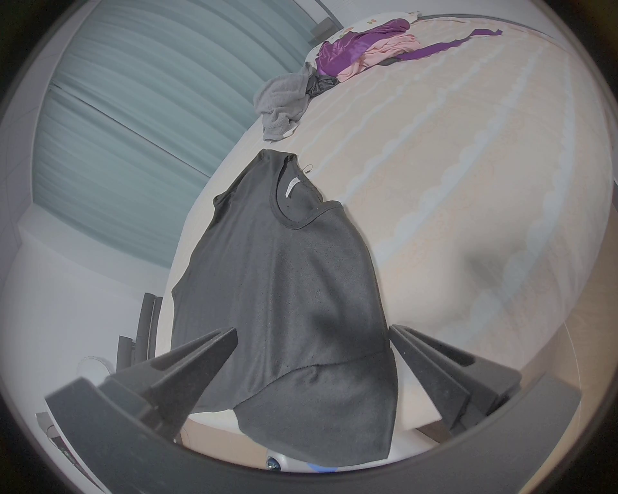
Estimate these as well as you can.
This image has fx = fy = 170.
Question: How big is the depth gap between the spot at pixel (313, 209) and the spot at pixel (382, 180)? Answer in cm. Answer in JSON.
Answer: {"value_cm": 3.3}

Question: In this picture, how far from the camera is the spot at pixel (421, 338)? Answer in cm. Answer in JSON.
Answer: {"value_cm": 6.7}

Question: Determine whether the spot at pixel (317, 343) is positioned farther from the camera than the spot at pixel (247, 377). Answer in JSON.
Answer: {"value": false}

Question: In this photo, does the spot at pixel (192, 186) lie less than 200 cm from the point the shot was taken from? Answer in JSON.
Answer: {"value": true}

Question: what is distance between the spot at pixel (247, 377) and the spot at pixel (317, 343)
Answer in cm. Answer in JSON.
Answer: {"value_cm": 10.4}

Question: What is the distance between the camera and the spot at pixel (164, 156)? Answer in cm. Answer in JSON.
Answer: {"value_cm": 110.9}

